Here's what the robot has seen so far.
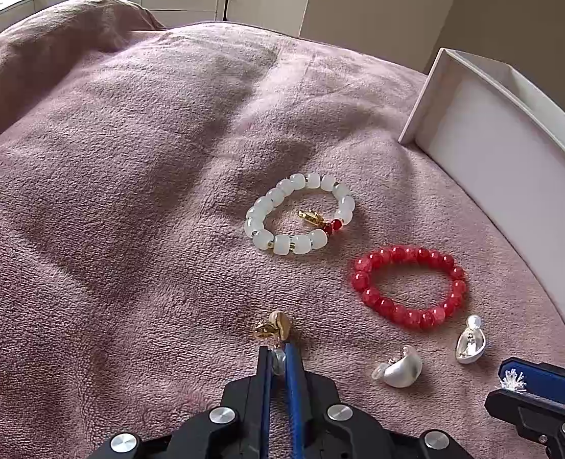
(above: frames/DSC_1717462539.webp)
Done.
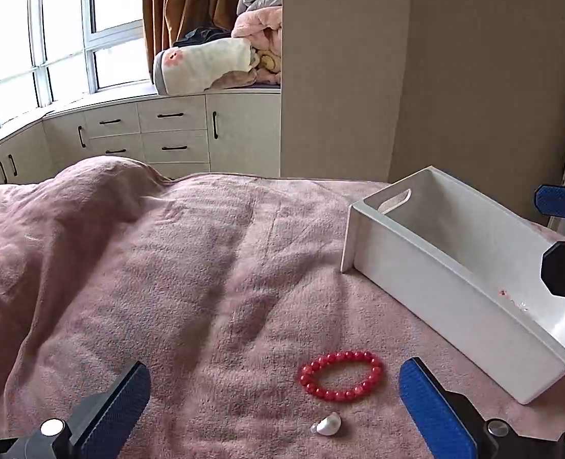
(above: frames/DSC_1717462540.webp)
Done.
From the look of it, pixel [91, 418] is 6 centimetres from the camera.
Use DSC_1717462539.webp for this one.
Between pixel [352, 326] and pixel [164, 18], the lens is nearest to pixel [352, 326].
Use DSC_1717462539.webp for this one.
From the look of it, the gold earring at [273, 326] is 13 centimetres from the camera.
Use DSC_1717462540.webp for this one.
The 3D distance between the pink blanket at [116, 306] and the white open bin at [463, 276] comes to 35 centimetres.
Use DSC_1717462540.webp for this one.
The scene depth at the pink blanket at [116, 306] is 30 centimetres.
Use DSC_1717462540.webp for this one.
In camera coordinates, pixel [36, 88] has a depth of 178 centimetres.
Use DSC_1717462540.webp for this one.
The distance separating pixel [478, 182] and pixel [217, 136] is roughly 114 centimetres.
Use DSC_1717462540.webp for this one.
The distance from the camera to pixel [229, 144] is 140 centimetres.
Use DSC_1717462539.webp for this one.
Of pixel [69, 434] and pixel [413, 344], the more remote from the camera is pixel [413, 344].
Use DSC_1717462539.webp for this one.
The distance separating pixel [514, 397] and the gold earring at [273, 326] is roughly 13 centimetres.
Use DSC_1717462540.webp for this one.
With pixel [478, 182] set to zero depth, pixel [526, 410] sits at -88 centimetres.
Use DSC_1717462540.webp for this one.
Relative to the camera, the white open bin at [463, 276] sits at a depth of 24 centimetres.
